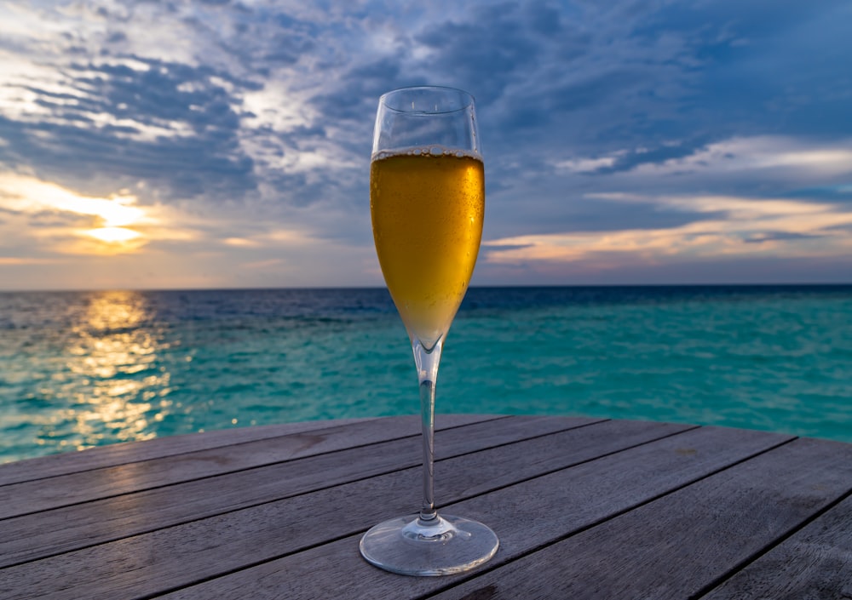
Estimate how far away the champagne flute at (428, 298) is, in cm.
29.8
